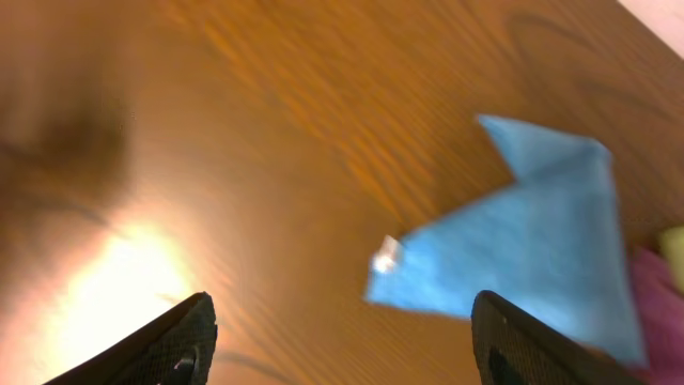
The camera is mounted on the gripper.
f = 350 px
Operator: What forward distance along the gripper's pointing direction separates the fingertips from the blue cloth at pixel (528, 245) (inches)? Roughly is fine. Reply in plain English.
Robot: Moving straight along its axis, the tool tip reaches the level of the blue cloth at pixel (528, 245) after 9 in.
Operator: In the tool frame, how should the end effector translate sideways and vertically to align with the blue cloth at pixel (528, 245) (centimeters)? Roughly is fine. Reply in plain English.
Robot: Aligning the claw with the blue cloth at pixel (528, 245) in the gripper's own frame takes 19 cm right and 12 cm down.
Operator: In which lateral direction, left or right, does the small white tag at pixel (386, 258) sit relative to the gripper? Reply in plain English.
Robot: The side of the gripper that the small white tag at pixel (386, 258) is on is the right.
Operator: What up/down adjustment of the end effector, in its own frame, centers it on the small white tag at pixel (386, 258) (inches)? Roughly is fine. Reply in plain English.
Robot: In the tool frame, the vertical correction needed to align with the small white tag at pixel (386, 258) is 5 in down.
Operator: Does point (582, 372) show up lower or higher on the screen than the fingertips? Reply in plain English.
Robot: In the photo, point (582, 372) appears lower than the fingertips.
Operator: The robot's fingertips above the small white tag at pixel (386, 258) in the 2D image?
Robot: No.
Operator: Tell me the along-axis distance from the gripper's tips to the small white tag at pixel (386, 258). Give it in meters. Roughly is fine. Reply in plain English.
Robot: Counting only the direction the gripper points, the small white tag at pixel (386, 258) is ahead of the jaw tips by 0.21 m.
